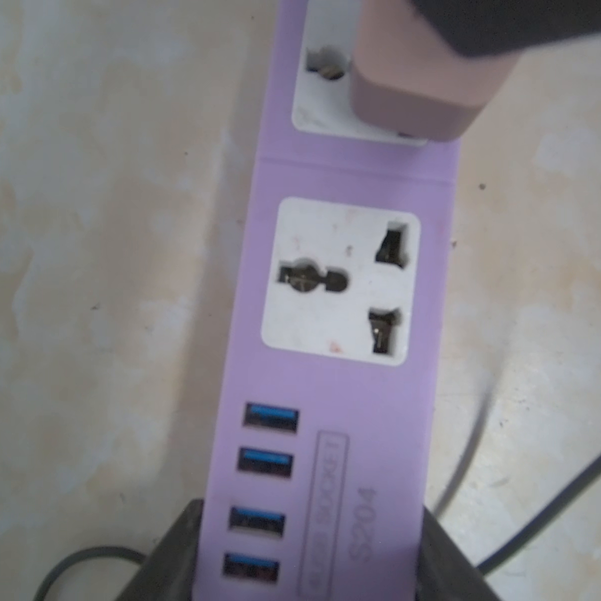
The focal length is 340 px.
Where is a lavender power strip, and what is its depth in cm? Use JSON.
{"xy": [321, 443], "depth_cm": 6.8}
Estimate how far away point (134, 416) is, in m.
0.10
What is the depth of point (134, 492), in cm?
9.5
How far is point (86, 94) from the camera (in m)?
0.10
